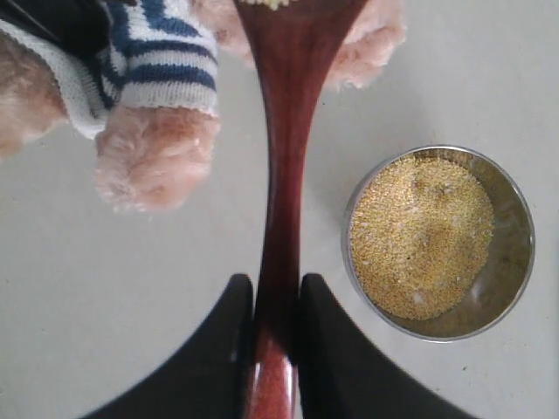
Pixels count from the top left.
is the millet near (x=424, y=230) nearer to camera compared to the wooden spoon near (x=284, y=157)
No.
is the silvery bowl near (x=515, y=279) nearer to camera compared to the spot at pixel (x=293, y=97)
No.
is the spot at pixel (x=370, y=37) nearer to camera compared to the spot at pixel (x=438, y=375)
Yes.
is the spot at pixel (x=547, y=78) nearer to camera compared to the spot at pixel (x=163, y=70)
No.
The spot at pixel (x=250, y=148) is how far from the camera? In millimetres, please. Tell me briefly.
The distance between the lens and the spot at pixel (x=250, y=148) is 355 mm.
